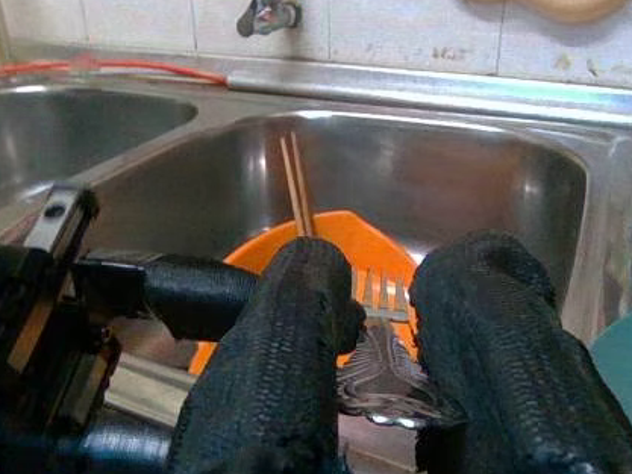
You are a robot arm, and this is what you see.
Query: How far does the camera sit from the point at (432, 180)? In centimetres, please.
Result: Close to 57.2 cm.
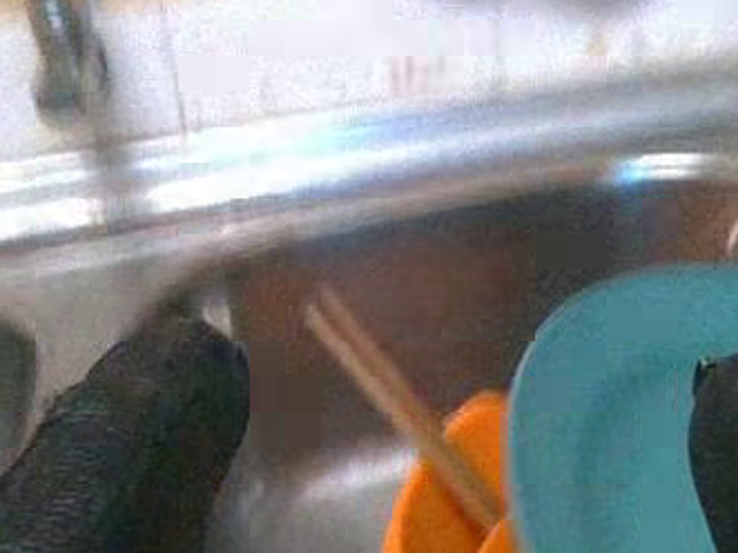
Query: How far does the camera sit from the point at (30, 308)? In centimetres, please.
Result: Close to 38.7 cm.
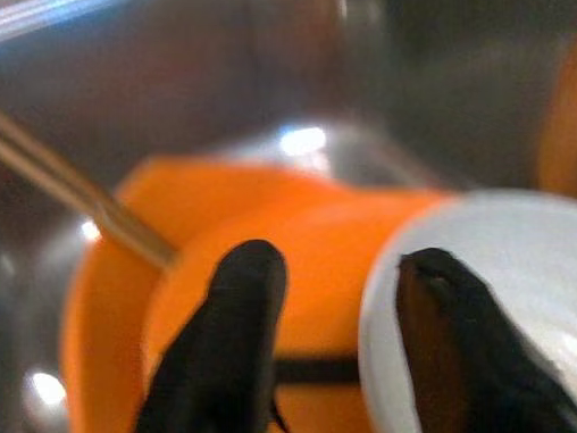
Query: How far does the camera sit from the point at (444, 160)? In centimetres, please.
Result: Close to 31.8 cm.
